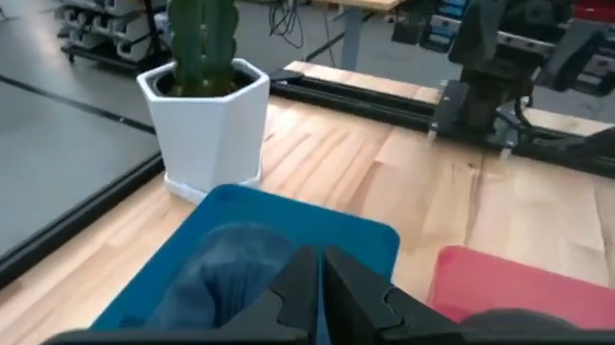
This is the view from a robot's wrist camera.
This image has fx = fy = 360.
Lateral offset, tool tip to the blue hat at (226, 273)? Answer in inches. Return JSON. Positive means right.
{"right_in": -2.1}
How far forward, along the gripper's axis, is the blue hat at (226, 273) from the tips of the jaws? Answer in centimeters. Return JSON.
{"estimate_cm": 11.9}
